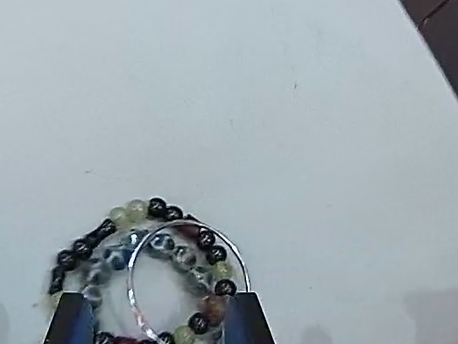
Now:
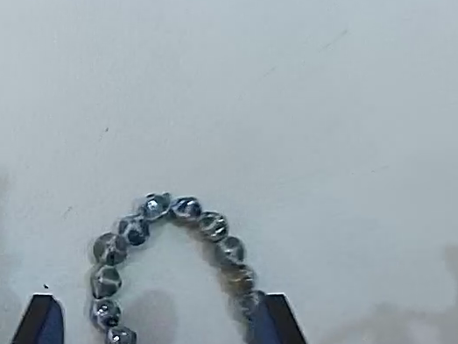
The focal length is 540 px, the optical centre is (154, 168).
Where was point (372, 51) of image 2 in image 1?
[325, 102]
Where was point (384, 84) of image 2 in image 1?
[335, 131]
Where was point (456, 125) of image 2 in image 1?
[402, 166]
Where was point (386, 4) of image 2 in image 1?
[339, 59]
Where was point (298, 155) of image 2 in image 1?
[256, 195]
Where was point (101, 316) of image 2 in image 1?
hidden
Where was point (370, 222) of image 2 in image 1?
[321, 253]
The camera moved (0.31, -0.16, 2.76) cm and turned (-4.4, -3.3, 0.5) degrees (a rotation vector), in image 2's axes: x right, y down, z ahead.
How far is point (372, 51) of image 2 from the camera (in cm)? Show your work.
In image 1: (325, 102)
Lens distortion: too large to triangulate
Depth by eye: about 21.1 cm
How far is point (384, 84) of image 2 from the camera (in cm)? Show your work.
In image 1: (335, 131)
Lens distortion: too large to triangulate
Depth by eye: about 20.7 cm
